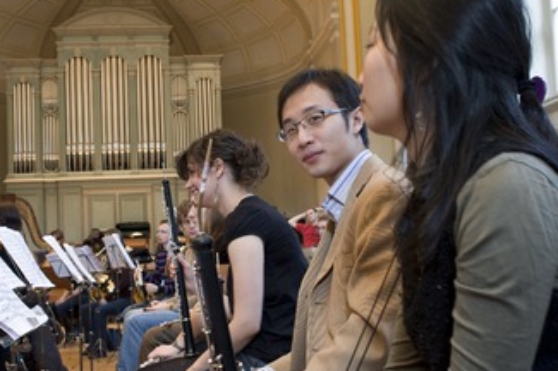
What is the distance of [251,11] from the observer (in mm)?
13090

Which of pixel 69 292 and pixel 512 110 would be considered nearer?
pixel 512 110

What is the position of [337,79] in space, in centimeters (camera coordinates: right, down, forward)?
(15, -27, 211)

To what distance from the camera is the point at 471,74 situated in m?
1.13

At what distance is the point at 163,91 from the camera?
1306cm

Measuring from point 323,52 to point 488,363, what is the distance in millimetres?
10316

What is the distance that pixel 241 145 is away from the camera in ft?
8.85

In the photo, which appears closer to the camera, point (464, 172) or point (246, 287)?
point (464, 172)

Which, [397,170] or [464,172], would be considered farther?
[397,170]

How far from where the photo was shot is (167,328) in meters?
3.91

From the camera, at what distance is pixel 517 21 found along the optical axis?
1154mm

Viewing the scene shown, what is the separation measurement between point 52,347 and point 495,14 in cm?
383

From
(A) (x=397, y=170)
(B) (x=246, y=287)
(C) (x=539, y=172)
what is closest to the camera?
(C) (x=539, y=172)

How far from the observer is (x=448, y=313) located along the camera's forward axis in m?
1.09

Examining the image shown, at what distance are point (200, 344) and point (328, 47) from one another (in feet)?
26.5

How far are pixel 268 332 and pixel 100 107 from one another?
36.1ft

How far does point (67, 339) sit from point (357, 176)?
7.45 meters

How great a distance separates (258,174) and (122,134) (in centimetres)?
1051

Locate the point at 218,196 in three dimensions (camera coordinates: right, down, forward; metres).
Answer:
(-0.20, 0.04, 2.62)

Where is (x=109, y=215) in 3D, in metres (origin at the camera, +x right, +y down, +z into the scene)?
(-2.64, 0.47, 12.43)

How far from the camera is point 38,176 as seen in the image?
12427mm

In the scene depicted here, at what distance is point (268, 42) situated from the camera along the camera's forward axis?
13328mm

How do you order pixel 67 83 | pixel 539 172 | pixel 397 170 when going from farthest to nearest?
1. pixel 67 83
2. pixel 397 170
3. pixel 539 172
